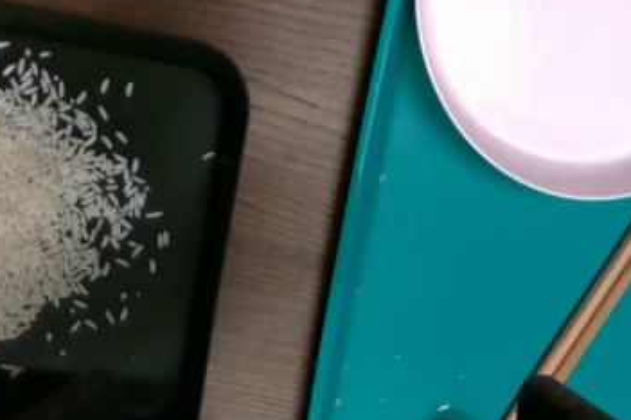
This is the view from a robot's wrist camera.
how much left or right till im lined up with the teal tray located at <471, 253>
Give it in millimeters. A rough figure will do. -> Right by 74 millimeters
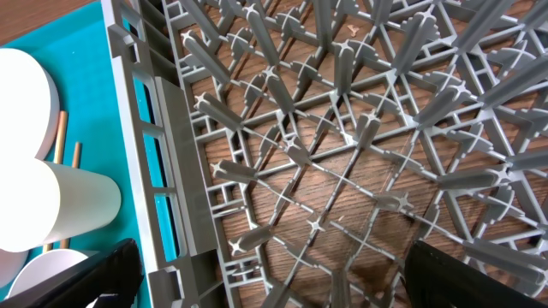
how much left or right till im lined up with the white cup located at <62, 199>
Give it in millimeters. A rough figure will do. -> Left by 171 millimeters
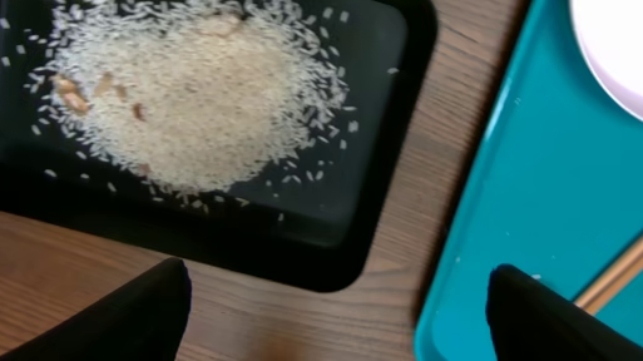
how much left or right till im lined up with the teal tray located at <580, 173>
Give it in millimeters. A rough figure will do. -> Right by 158 millimeters
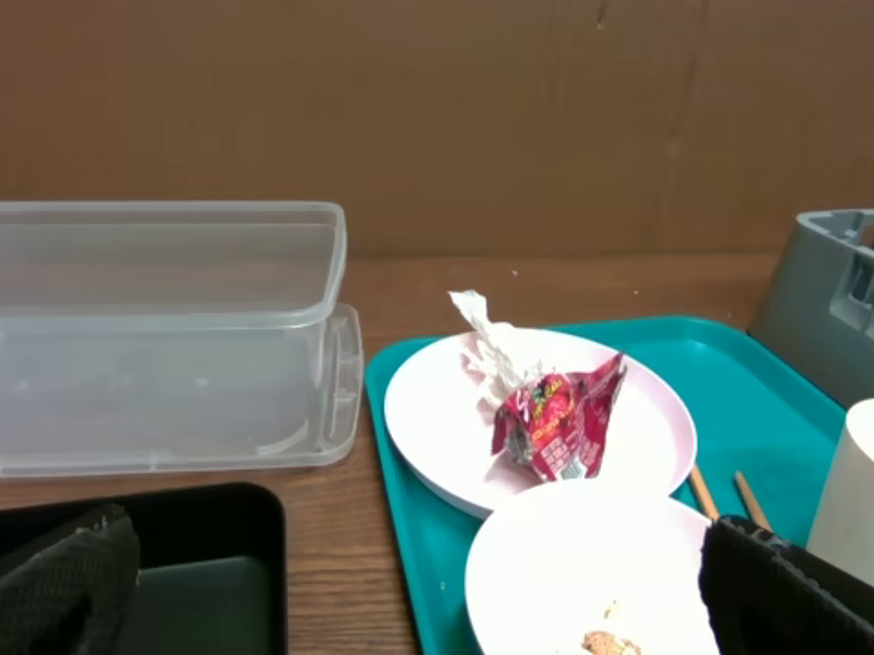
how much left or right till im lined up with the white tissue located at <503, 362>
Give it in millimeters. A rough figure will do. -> Right by 54 millimeters
